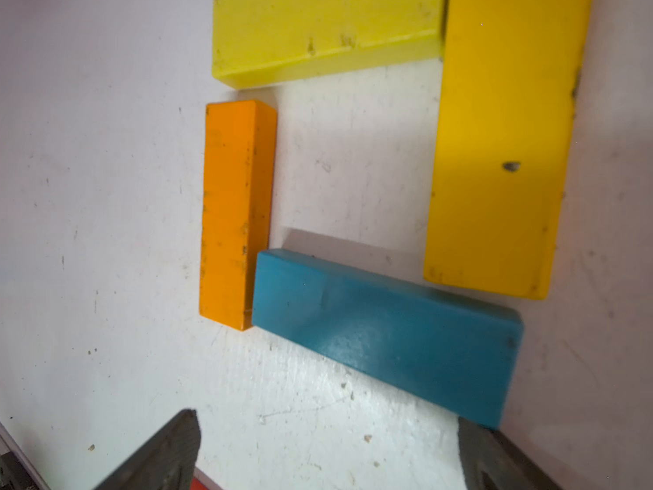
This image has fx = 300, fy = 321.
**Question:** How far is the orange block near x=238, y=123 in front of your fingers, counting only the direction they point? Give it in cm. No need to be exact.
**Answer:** 6

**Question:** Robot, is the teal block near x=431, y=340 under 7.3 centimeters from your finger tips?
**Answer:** Yes.

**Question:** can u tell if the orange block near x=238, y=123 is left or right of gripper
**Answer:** left

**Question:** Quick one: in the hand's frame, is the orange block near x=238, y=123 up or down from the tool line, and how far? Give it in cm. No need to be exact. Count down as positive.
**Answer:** -8

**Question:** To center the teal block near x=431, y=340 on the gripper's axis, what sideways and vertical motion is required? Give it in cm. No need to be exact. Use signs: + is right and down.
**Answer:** (3, -3)

